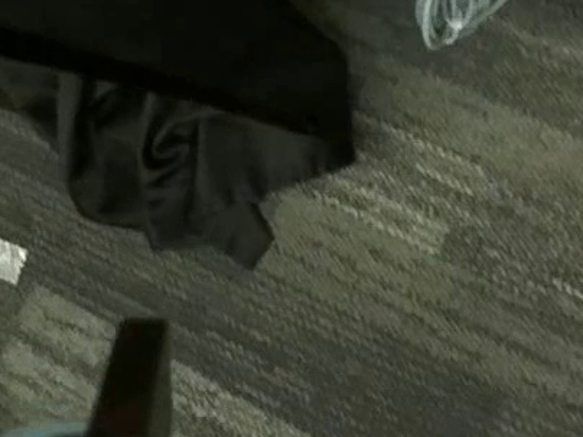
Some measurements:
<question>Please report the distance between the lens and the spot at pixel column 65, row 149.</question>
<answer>1.27 meters</answer>
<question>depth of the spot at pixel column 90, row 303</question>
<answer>1.33 meters</answer>
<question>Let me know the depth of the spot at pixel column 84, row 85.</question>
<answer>1.26 meters</answer>
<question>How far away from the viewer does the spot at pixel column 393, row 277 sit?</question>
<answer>1.22 meters</answer>
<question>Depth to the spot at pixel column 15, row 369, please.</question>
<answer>1.37 meters</answer>
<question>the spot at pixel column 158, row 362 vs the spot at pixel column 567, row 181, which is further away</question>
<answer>the spot at pixel column 567, row 181</answer>
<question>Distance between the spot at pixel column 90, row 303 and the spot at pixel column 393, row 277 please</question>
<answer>0.39 meters</answer>
